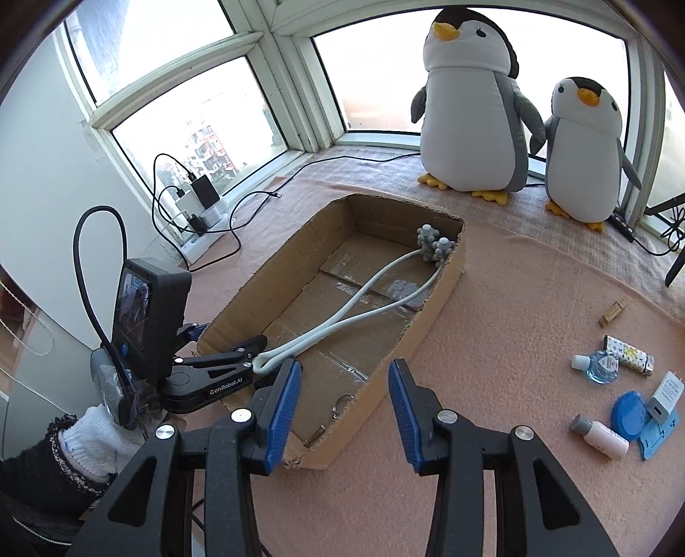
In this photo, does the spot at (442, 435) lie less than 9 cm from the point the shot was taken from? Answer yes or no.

Yes.

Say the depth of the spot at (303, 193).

That's 48.9 cm.

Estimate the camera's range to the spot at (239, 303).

26.8 cm, roughly.

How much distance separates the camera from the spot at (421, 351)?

Roughly 23.7 cm from the viewpoint.

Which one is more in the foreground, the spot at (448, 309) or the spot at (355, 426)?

Closer: the spot at (355, 426)

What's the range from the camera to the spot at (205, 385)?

Maybe 17.2 cm.

